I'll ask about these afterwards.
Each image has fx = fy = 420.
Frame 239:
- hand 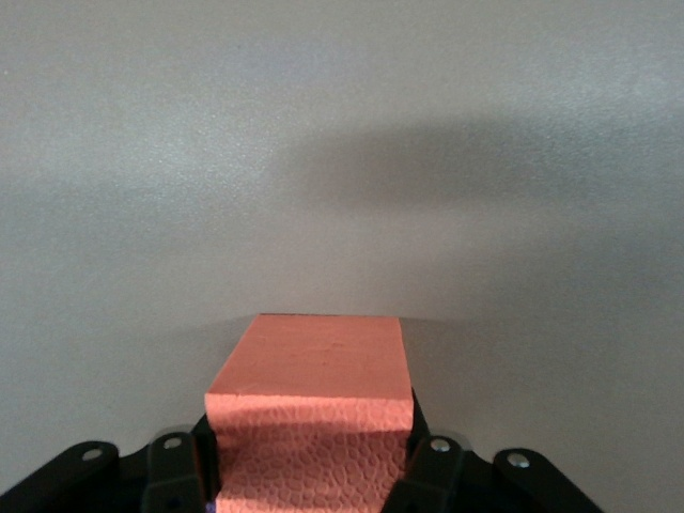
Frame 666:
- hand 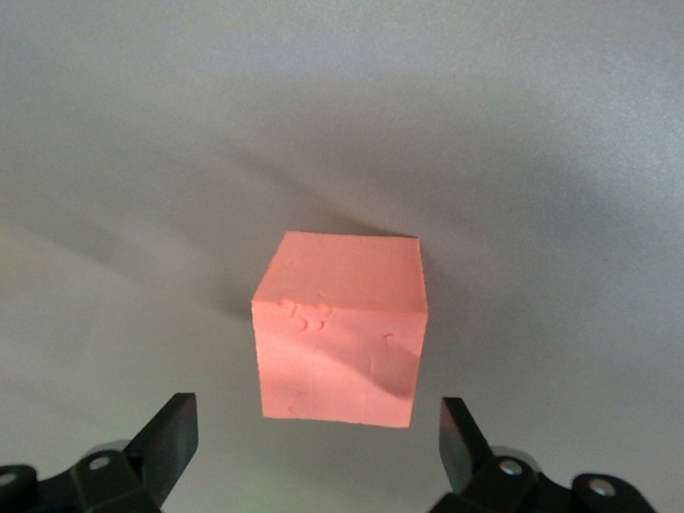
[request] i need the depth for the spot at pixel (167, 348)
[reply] 242mm
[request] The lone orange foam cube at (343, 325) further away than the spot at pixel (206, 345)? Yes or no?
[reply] No
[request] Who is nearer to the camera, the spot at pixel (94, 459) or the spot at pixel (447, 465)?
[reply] The spot at pixel (94, 459)
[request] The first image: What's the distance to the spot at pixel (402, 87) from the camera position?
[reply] 154mm
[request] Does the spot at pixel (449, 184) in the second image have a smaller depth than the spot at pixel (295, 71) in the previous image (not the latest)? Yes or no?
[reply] No
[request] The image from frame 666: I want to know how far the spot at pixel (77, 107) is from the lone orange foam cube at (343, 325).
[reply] 149mm
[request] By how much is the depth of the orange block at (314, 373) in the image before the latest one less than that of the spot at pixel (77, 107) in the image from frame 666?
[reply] 46mm
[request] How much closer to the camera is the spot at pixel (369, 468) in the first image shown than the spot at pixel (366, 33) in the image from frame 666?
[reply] 29mm
